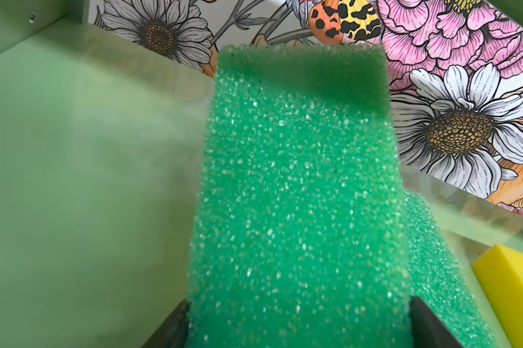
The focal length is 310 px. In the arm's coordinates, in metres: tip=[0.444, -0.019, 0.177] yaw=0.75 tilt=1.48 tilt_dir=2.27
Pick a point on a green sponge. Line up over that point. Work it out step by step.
Green sponge: pixel (297, 184)
Going straight down, the gripper lands at: (299, 320)
Gap right in the picture: about -0.014 m
Gap up in the picture: about 0.024 m
Picture right, in the arm's axes = (cos(yaw), sin(yaw)) = (cos(0.75), sin(0.75)) = (0.732, 0.682)
Picture up, in the arm's axes = (-sin(yaw), cos(yaw)) = (-0.682, 0.732)
Move = gap right * picture right + gap up * picture up = -0.014 * (0.732, 0.682) + 0.024 * (-0.682, 0.732) = (-0.027, 0.008) m
Target = tip + move = (0.444, -0.019) + (-0.027, 0.008) = (0.417, -0.011) m
Distance to move = sqrt((-0.027)^2 + 0.008^2) = 0.028 m
Lined up already (within 0.02 m)? 0.028 >= 0.02, so no
